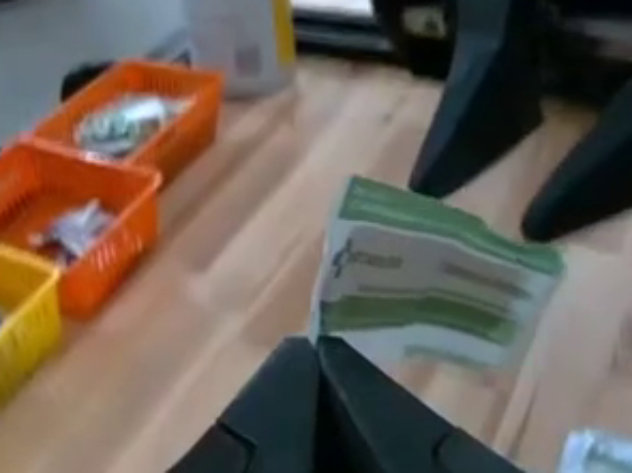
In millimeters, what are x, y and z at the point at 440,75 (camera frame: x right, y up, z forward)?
(50, 66, 294)

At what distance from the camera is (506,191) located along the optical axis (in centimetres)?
54.9

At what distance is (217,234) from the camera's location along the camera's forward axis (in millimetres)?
533

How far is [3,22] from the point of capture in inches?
120.39

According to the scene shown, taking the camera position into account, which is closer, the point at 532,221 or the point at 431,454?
the point at 431,454

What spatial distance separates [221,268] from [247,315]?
0.174 ft

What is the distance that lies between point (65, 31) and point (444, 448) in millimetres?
3194

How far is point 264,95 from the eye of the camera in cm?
69.0

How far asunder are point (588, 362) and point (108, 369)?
293mm

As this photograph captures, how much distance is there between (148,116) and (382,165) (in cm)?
20.0

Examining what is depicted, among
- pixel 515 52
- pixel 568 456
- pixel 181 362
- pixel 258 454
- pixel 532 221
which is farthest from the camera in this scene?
pixel 181 362

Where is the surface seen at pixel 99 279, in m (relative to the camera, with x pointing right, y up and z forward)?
(-0.150, -0.030, 0.468)

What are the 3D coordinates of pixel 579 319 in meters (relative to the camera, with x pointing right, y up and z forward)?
(0.162, -0.052, 0.446)

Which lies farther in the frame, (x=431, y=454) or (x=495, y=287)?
(x=495, y=287)

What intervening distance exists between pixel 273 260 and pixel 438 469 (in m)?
0.443

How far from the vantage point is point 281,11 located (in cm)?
65.9

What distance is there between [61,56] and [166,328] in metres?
2.598

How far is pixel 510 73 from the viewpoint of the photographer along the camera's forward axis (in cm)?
22.1

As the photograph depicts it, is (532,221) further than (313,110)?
No

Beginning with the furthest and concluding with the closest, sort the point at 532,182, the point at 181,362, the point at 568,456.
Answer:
1. the point at 532,182
2. the point at 181,362
3. the point at 568,456

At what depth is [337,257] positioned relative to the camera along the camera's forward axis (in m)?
0.124

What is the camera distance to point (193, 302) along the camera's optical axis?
0.477 meters

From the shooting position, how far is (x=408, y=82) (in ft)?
2.267
